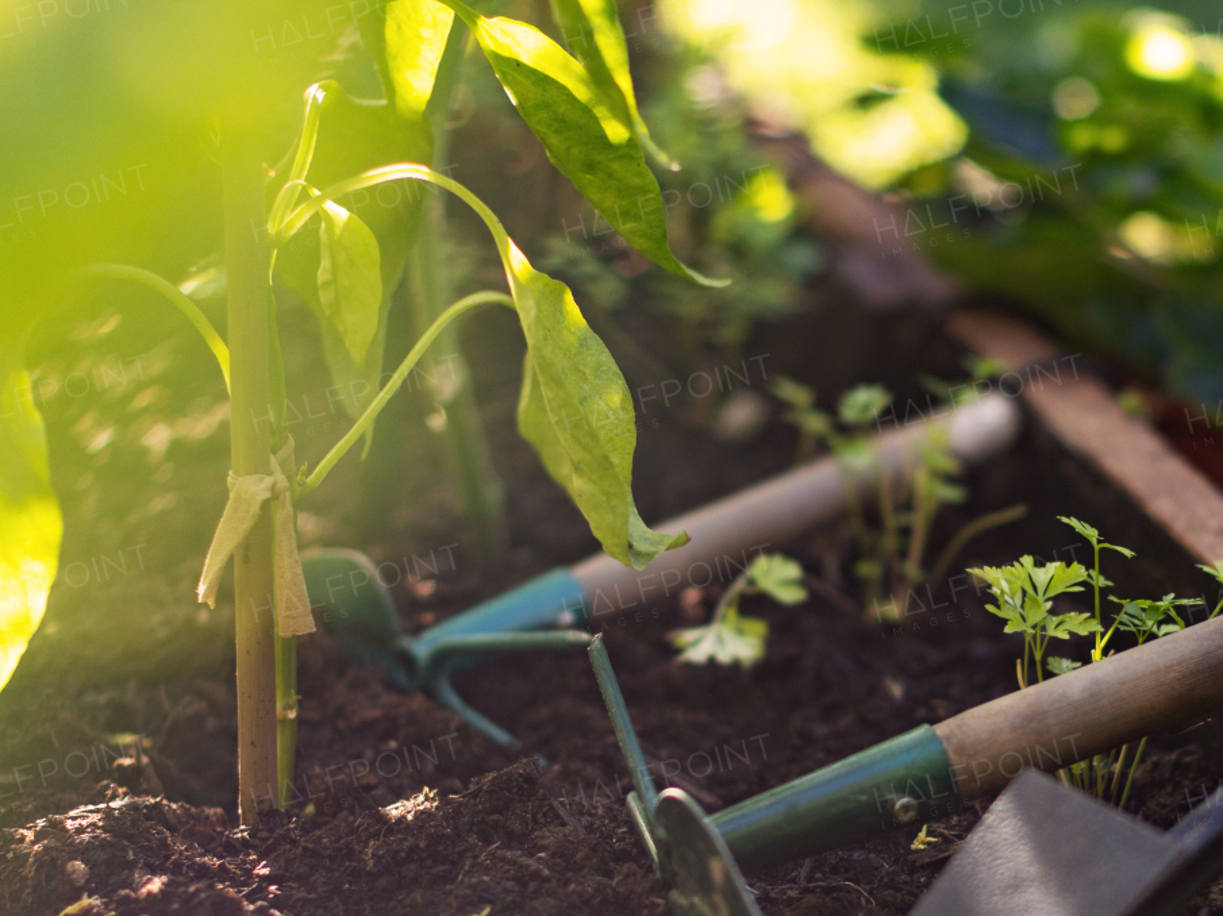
Input: Need the farther of the garden hand rake located at 610,581 and the wooden tool handle located at 1145,684 from the camera. Answer in a sentence.
Output: The garden hand rake is further away.
